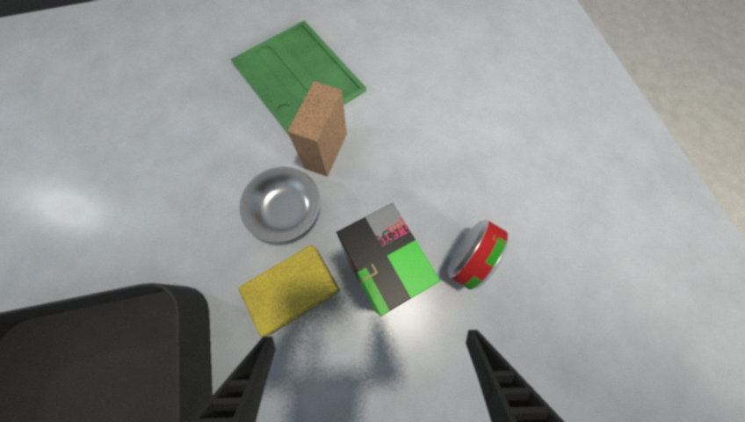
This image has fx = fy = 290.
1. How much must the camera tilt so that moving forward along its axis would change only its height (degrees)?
18
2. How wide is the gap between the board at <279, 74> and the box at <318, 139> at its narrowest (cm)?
1.5
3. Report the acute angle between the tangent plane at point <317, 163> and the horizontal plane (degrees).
90
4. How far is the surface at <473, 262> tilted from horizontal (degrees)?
33
